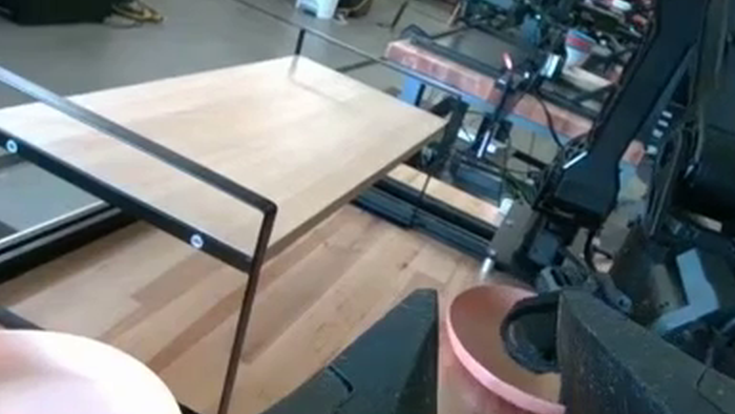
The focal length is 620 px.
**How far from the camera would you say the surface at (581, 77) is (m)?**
1.9 m

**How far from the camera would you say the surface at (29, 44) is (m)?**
3.3 m

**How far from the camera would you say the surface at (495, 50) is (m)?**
2.1 m

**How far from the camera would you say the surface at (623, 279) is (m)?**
0.4 m

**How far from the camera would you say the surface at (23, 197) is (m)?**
2.2 m

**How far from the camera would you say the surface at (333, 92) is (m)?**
0.7 m

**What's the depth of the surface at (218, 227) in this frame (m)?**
0.4 m

